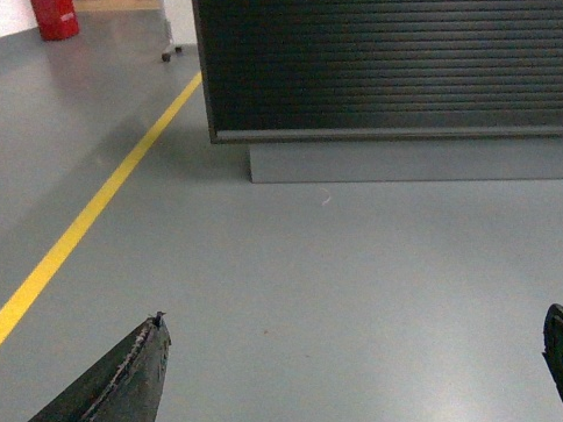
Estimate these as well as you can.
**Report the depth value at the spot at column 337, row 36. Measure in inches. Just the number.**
44.0

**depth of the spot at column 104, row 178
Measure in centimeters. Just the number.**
145.8

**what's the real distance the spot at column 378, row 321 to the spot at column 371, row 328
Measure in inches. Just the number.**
0.9

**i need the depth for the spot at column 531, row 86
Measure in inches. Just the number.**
44.8

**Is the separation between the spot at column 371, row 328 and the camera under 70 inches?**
Yes

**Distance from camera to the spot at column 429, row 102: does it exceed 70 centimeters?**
Yes

